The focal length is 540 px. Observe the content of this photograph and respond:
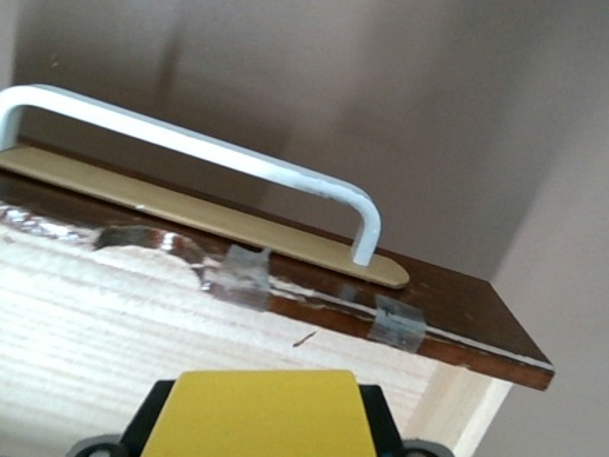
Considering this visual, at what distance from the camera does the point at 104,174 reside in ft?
0.75

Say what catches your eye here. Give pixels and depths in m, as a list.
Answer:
- yellow block (253, 453): 0.111 m
- tray (29, 326): 0.283 m
- handle (189, 144): 0.214 m

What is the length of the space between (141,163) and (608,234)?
0.34 m

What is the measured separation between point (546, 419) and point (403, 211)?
0.23m

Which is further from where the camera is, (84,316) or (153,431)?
(84,316)

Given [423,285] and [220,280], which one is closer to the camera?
[220,280]

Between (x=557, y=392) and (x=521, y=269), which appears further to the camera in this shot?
(x=557, y=392)

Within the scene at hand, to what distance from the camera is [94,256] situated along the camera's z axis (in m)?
0.27

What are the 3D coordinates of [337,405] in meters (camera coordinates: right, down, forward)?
(0.008, 0.043, 0.130)

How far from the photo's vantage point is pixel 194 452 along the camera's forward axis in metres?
0.11

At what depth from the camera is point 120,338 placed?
28.5 centimetres

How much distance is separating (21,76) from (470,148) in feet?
0.98

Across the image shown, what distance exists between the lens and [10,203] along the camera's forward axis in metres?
0.19

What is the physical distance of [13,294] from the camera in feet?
0.90

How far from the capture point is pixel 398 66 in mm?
338

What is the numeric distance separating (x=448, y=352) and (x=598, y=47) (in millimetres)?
242

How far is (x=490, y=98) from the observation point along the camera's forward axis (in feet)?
1.13

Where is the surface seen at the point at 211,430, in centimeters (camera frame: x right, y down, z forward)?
(-2.0, 4.4, 11.8)
